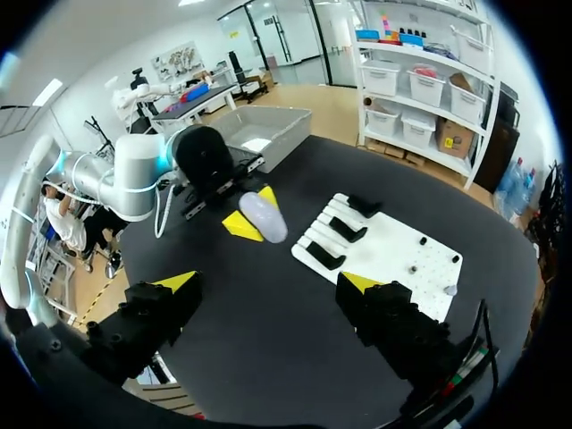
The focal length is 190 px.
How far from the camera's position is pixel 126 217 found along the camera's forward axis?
298 mm

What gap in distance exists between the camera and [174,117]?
1362 mm

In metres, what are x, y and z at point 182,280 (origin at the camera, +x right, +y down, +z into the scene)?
(-0.049, 0.038, 0.087)

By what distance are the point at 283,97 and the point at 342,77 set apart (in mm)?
1233

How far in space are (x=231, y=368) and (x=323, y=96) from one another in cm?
328.3

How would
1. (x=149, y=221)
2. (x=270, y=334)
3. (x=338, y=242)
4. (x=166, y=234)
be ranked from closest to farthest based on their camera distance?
(x=270, y=334)
(x=338, y=242)
(x=166, y=234)
(x=149, y=221)

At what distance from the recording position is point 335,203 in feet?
1.166

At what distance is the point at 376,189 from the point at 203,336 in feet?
1.457

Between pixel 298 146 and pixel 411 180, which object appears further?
pixel 298 146

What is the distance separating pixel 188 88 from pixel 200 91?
0.279 metres

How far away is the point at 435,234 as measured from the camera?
25.5 centimetres

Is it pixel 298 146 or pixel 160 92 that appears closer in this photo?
pixel 298 146

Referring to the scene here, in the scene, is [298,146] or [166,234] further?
[298,146]

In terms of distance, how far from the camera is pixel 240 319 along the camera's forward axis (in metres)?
0.268

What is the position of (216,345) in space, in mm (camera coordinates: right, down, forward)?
(-97, 229, 244)

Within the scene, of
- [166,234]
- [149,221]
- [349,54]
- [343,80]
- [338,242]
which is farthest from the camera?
[343,80]

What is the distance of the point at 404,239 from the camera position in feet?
0.885

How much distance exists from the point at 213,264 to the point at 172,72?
4.739m

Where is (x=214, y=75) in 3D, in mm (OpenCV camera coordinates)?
(-1383, -3026, 3353)

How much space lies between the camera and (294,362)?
8.10 inches

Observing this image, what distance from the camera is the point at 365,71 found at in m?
0.995

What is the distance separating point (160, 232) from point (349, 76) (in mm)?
3732

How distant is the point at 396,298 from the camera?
0.201ft
